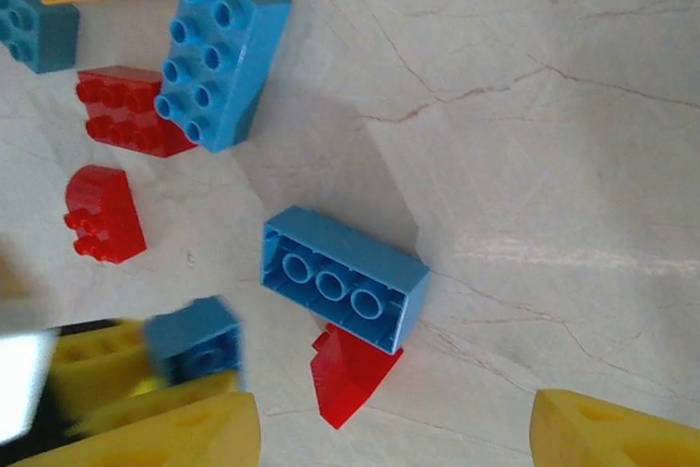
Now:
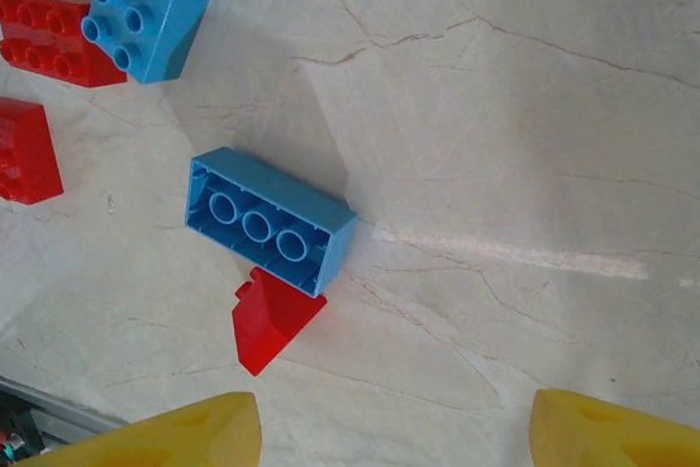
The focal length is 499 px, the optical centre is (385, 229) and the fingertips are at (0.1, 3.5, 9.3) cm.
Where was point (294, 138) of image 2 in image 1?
[361, 194]
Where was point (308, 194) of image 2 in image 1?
[378, 250]
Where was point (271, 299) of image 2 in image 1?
[348, 353]
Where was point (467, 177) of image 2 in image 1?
[545, 229]
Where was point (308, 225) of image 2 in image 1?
[381, 286]
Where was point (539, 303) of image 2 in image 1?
[631, 355]
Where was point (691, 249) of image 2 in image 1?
out of view
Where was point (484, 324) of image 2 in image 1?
[570, 375]
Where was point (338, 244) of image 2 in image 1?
[413, 301]
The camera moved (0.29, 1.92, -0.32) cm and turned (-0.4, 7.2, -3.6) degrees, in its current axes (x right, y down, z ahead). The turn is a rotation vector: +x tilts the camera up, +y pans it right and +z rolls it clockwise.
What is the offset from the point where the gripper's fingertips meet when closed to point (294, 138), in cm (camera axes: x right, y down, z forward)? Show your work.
Match in image 1: (361, 194)
Lens distortion: small
With the camera's turn undone = (361, 194) rotated by (0.4, -7.2, 3.6) degrees = (300, 187)
Shift in y = 187 - 138 = 49 px
Pixels from centre = 187 - 229 = -42 px
Depth = (focal length × move down - pixels from centre × move ahead) / shift = (499 × 1.92 - (-42) × (-0.32)) / 49 = (958.08 - 13.44) / 49 = 944.64 / 49 = 19.3 cm
Right of the camera = (x - centre x) × depth / focal length = (294 - 385) × 19.3 / 499 = -3.5 cm
Down from the camera = (y - centre y) × depth / focal length = (138 - 229) × 19.3 / 499 = -3.5 cm
From the fingertips = (right, down, depth) - fingertips = (-3.5, -3.5, 19.3) - (0.1, 3.5, 9.3) = (-3.6, -7.0, 10.0) cm
Is that point where the fingertips would close? no
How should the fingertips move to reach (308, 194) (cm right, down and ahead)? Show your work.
Match in image 1: (378, 250)
Lens distortion: small
With the camera's turn undone = (378, 250) rotated by (0.4, -7.2, 3.6) degrees = (314, 244)
Shift in y = 244 - 194 = 50 px
Pixels from centre = 244 - 229 = 15 px
Depth = (focal length × move down - pixels from centre × move ahead) / shift = (499 × 1.92 - 15 × (-0.32)) / 50 = (958.08 - (-4.8)) / 50 = 962.88 / 50 = 19.3 cm
Right of the camera = (x - centre x) × depth / focal length = (308 - 385) × 19.3 / 499 = -3.0 cm
Down from the camera = (y - centre y) × depth / focal length = (194 - 229) × 19.3 / 499 = -1.4 cm
From the fingertips = (right, down, depth) - fingertips = (-3.0, -1.4, 19.3) - (0.1, 3.5, 9.3) = (-3.1, -4.9, 10.0) cm
Is that point where the fingertips would close? no
